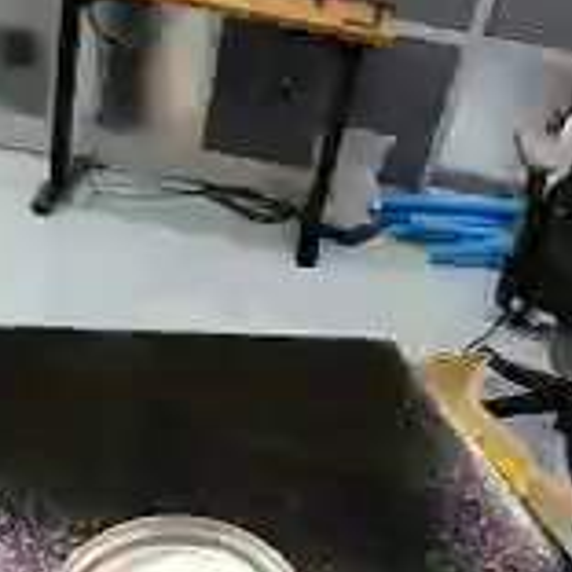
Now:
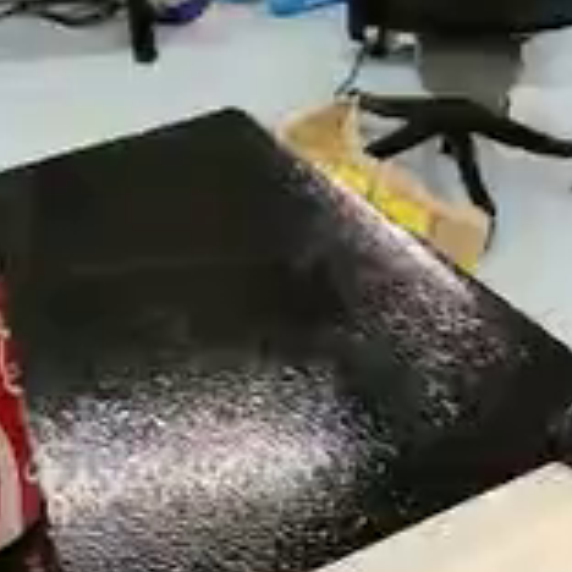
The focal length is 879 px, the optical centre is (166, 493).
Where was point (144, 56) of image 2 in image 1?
[305, 261]
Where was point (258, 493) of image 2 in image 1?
out of view
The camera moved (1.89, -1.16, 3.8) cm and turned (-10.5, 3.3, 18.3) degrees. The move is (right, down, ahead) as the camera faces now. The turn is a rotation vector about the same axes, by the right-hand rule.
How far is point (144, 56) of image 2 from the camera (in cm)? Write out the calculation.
Match in image 1: (305, 261)
Lens distortion: small
With the camera's turn undone = (305, 261) rotated by (10.5, -3.3, -18.3) degrees = (151, 55)
Disparity in x = 151 - 144 = 7 px, too small to triangulate
Estimated depth ~ 256.4 cm
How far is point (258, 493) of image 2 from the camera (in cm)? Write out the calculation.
Match in image 1: out of view, so can't triangulate
Estimated depth ~ 33.5 cm
